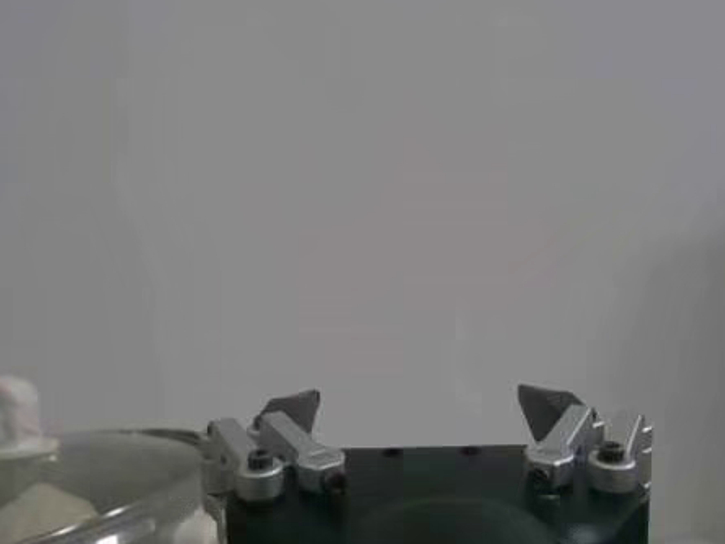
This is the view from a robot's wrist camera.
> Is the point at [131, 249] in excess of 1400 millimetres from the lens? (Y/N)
N
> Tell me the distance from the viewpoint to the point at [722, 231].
about 634 millimetres
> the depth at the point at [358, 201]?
about 639 millimetres
